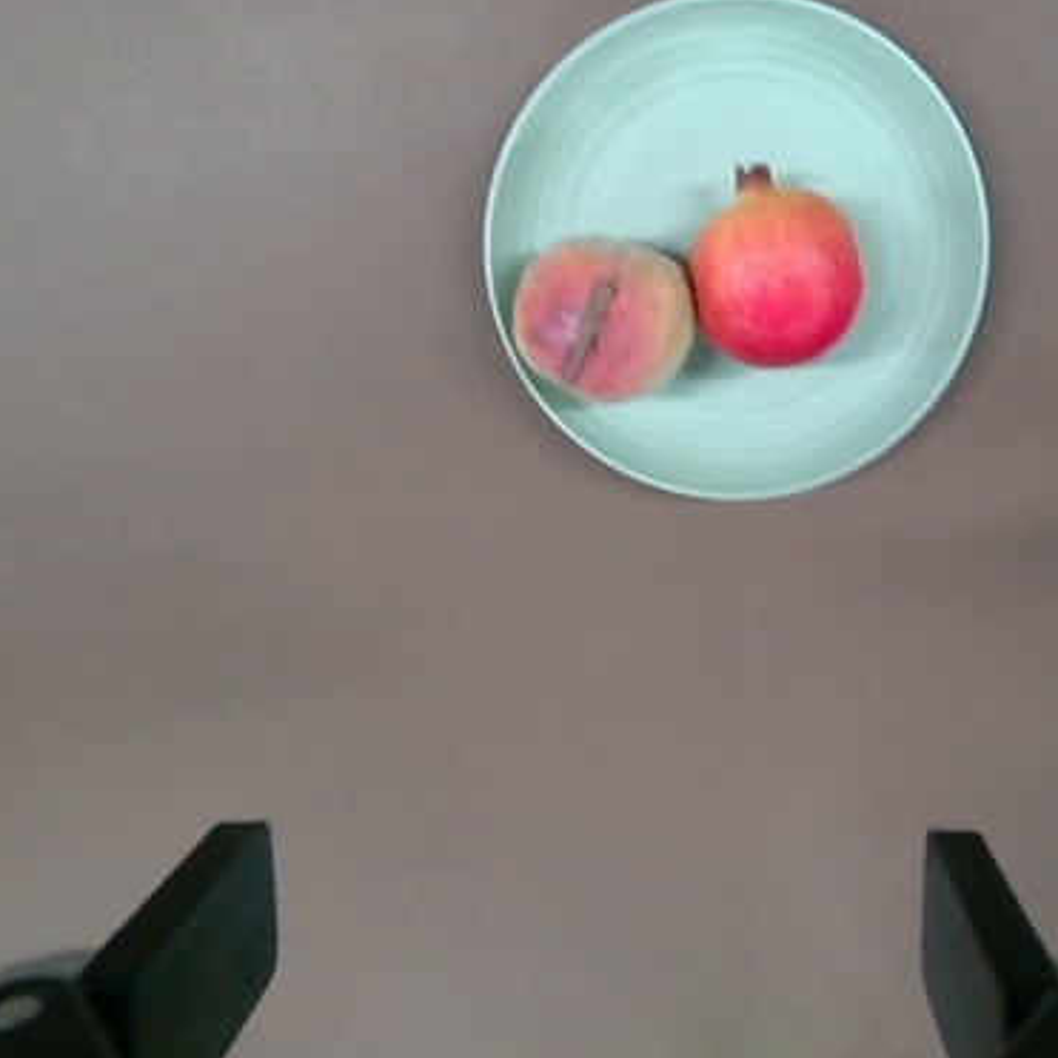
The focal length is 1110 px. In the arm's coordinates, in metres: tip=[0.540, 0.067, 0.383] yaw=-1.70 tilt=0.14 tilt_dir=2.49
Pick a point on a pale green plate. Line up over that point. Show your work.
Pale green plate: at (705, 84)
Where the gripper would land: (705, 394)
Error right in the image ~ 0.002 m
Error up in the image ~ 0.141 m
Image right, in the arm's axes = (cos(yaw), sin(yaw)) = (cos(-1.70), sin(-1.70)) = (-0.129, -0.992)
Image up, in the arm's axes = (-sin(yaw), cos(yaw)) = (0.992, -0.129)
Move = error right * image right + error up * image up = 0.002 * (-0.129, -0.992) + 0.141 * (0.992, -0.129) = (0.140, -0.020) m
Target = tip + move = (0.540, 0.067) + (0.140, -0.020) = (0.680, 0.047) m
Distance to move = sqrt(0.140**2 + (-0.020)**2) = 0.141 m
Lined up already (within 0.02 m)? 0.141 >= 0.02, so no
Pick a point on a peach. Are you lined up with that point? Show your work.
Peach: at (603, 312)
Where the gripper would land: (705, 394)
Error right in the image ~ -0.038 m
Error up in the image ~ 0.049 m
Image right, in the arm's axes = (cos(yaw), sin(yaw)) = (cos(-1.70), sin(-1.70)) = (-0.129, -0.992)
Image up, in the arm's axes = (-sin(yaw), cos(yaw)) = (0.992, -0.129)
Move = error right * image right + error up * image up = -0.038 * (-0.129, -0.992) + 0.049 * (0.992, -0.129) = (0.054, 0.031) m
Target = tip + move = (0.540, 0.067) + (0.054, 0.031) = (0.594, 0.098) m
Distance to move = sqrt(0.054**2 + 0.031**2) = 0.062 m
Lined up (within 0.02 m)? 0.062 >= 0.02, so no
